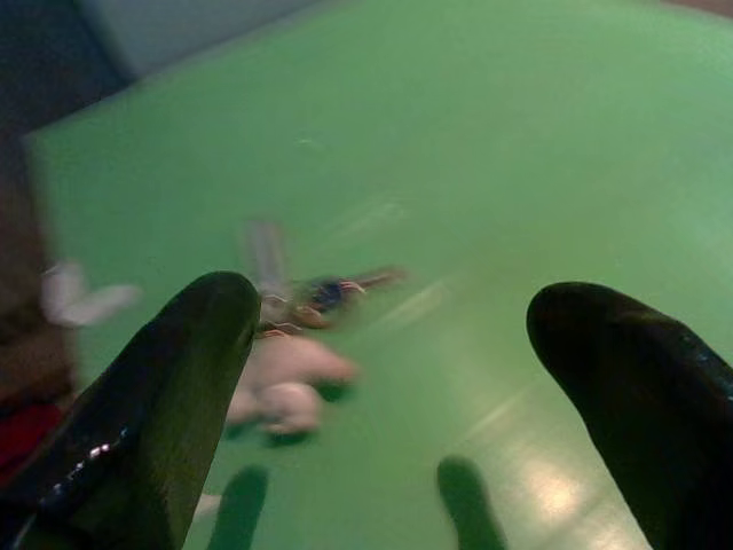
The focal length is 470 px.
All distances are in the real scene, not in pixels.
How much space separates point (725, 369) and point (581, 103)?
0.29 m

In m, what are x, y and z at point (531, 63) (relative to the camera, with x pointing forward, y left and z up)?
(0.348, -0.124, 0.151)

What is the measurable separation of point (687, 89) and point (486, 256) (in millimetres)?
203

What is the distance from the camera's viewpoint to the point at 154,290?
239 mm

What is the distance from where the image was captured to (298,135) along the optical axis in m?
0.32

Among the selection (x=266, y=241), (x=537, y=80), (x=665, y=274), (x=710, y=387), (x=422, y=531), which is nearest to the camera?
(x=710, y=387)

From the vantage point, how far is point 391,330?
208 mm

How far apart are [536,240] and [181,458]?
0.20 m

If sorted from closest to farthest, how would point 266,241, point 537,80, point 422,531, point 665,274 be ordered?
point 422,531, point 665,274, point 266,241, point 537,80

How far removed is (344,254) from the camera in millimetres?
240

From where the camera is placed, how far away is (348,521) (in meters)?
0.16

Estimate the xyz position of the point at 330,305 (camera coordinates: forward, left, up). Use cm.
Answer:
(22.0, 1.7, -1.9)

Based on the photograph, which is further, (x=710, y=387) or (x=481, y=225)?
(x=481, y=225)

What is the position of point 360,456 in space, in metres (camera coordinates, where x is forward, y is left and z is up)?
(0.173, 0.002, -0.071)

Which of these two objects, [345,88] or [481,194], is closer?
[481,194]

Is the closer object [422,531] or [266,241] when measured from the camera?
[422,531]

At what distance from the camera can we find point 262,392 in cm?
18.6

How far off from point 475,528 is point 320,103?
0.29m

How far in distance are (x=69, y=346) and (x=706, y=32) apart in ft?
1.55

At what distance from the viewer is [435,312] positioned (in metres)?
0.21

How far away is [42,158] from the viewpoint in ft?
1.11

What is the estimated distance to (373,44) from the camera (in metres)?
0.39

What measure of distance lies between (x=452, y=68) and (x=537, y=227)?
0.18 meters
